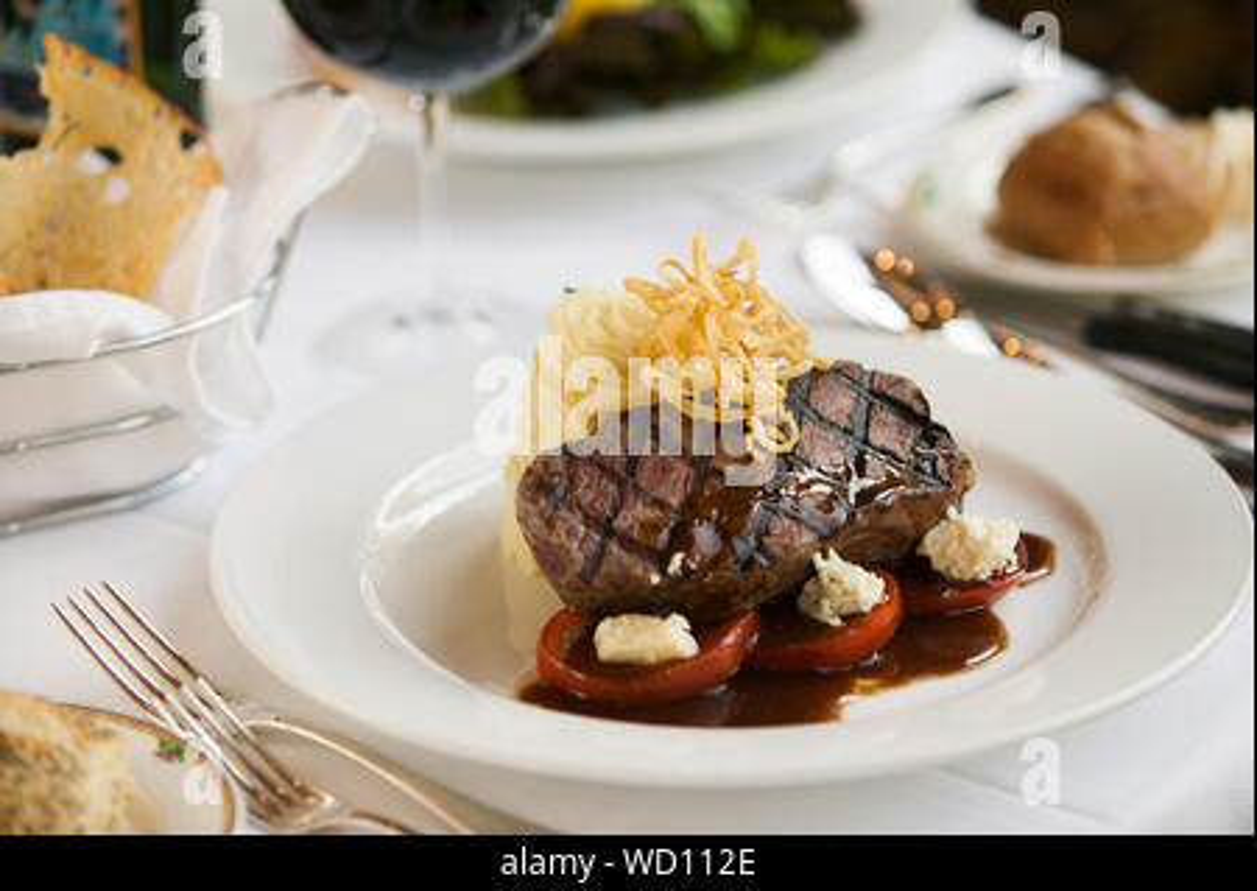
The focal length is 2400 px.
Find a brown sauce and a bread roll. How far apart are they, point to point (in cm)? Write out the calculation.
Brown sauce: at (822, 691), depth ≈ 61.0 cm
Bread roll: at (1107, 191), depth ≈ 88.3 cm
Difference in the image plane ≈ 20.1 cm
Depth difference = 88.3 − 61.0 = 27.3 cm
Distance = √(difference in the image plane² + depth difference²) = √(20.1² + 27.3²) = 33.9 cm
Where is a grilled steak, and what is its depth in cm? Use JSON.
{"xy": [730, 526], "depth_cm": 62.3}
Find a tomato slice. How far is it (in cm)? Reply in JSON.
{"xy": [641, 682], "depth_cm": 59.6}
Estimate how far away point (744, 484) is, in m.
0.629
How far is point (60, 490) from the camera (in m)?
0.702
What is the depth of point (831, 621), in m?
0.623
